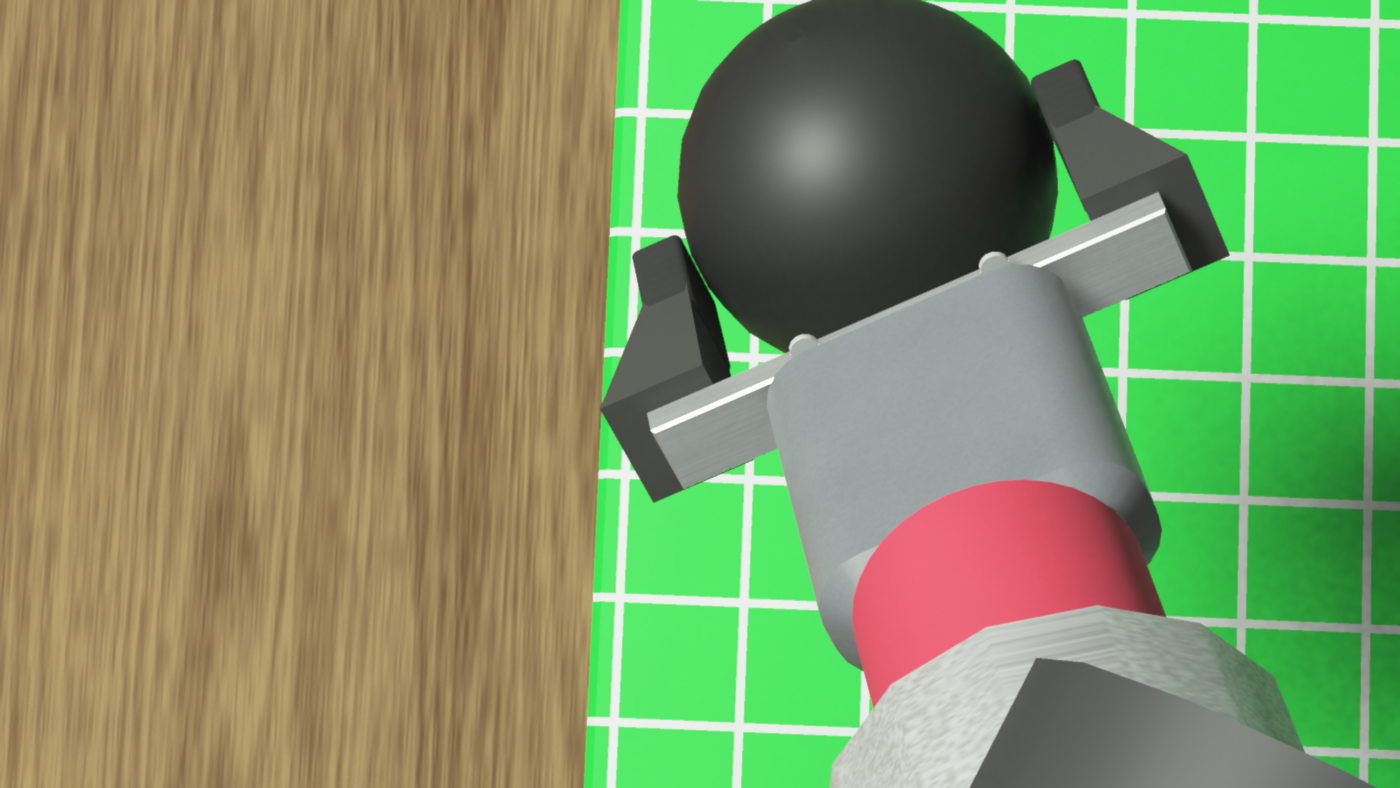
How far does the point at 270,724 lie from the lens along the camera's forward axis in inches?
62.63

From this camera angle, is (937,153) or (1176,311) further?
(1176,311)

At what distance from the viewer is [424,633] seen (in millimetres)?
1597

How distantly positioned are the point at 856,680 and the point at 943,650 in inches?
12.90

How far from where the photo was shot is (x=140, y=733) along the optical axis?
5.218 feet

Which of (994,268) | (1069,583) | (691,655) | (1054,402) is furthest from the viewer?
(691,655)

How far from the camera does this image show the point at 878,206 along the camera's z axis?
2.049 ft

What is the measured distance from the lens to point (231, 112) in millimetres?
1632

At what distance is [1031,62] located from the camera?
87.2cm

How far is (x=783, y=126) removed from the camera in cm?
62.9

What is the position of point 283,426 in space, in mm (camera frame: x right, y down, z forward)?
(-181, 14, 1610)

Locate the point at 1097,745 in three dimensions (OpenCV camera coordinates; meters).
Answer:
(0.048, 0.042, 0.448)

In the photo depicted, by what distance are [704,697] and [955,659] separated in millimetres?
350

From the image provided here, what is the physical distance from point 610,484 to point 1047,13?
15.2cm

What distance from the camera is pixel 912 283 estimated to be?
0.630 meters

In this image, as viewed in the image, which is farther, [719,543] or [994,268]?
[719,543]

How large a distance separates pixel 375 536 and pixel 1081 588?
1.094 meters
